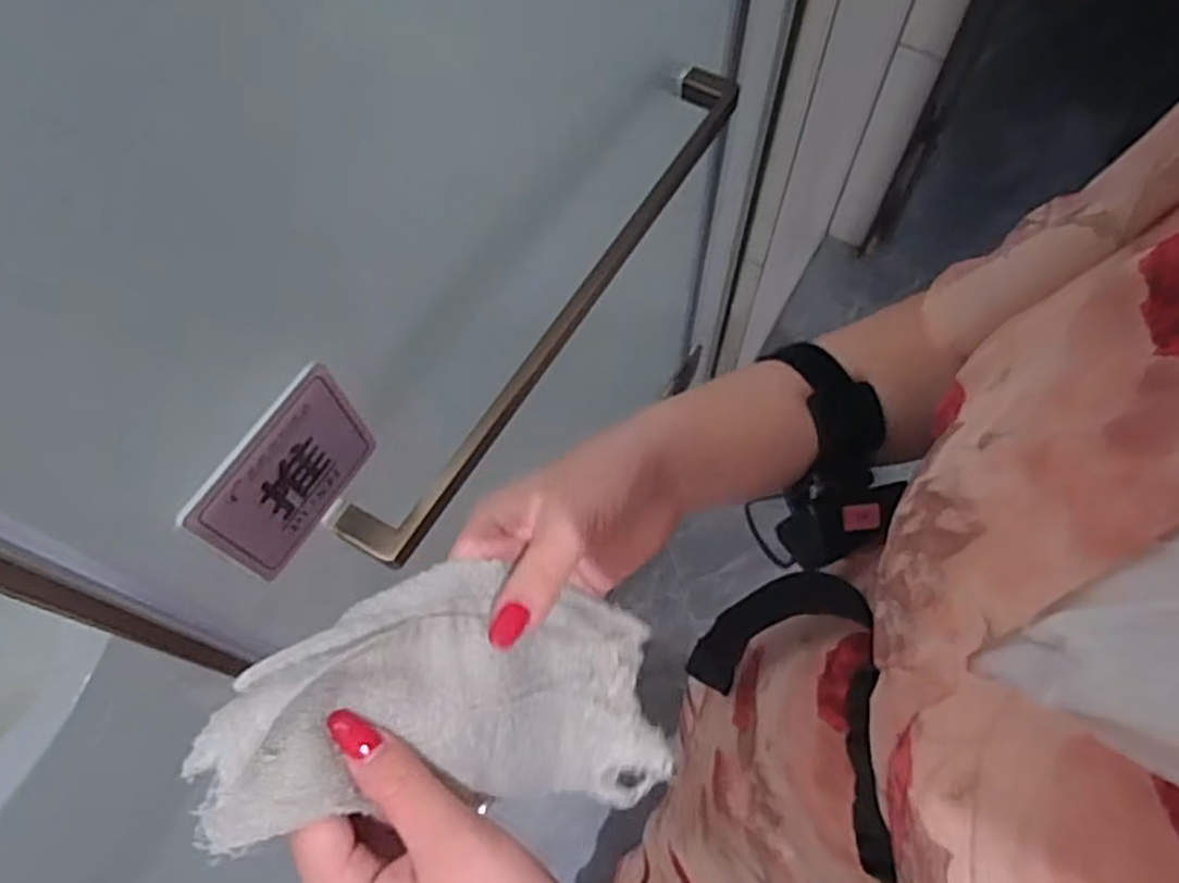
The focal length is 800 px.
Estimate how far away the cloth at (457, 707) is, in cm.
31.6
